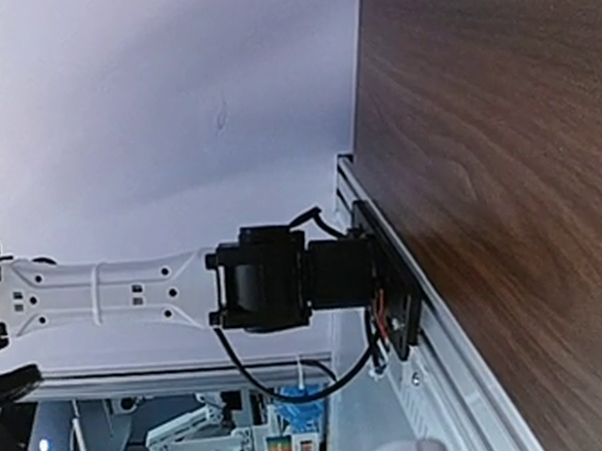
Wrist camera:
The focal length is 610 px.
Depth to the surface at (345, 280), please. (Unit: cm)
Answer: 52.3 centimeters
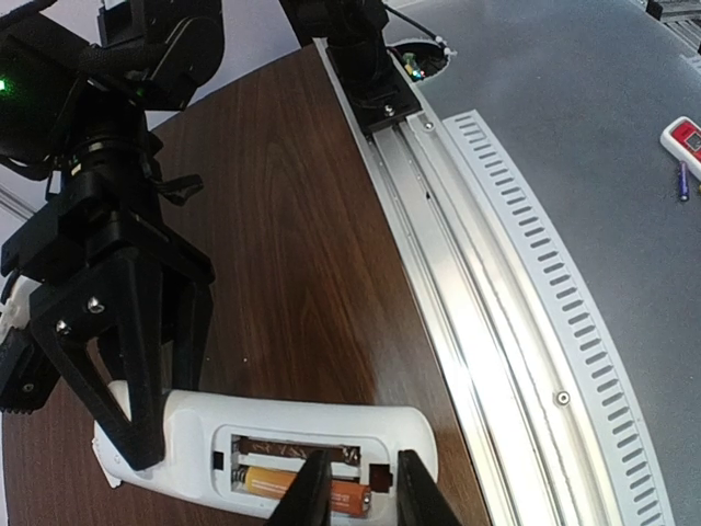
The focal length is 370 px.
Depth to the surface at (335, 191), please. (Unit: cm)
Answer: 35.1 centimeters
